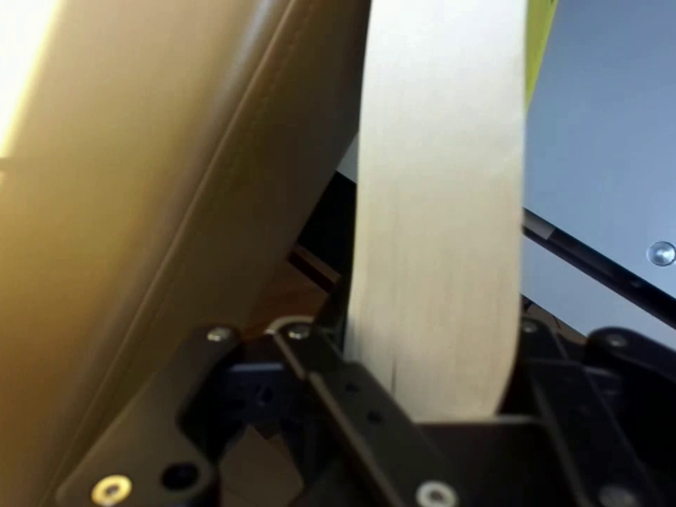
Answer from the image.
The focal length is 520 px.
1. which is deeper the spot at pixel (275, 232) or the grey-blue panel at (641, 141)
The grey-blue panel at (641, 141)
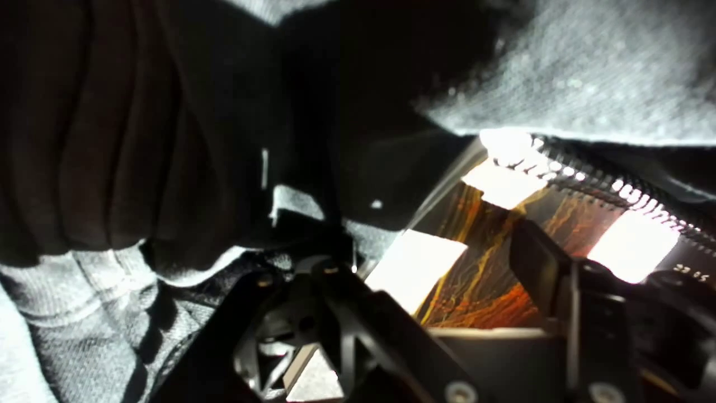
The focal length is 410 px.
2. which is deeper the spiral-bound book at (480, 268) or the spot at pixel (557, 385)
The spiral-bound book at (480, 268)
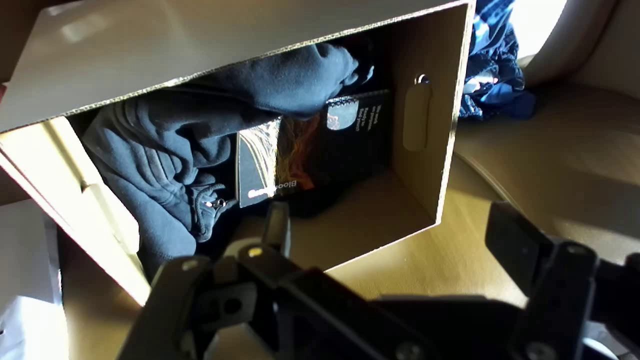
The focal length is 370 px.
3. which is deeper the spot at pixel (179, 78) or the brown book at (318, 155)
The brown book at (318, 155)
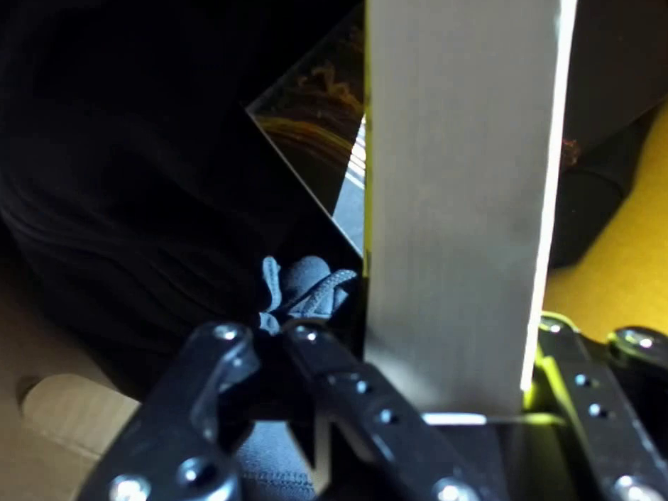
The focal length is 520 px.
4. which is deeper the spot at pixel (370, 413) or the spot at pixel (38, 135)
The spot at pixel (38, 135)
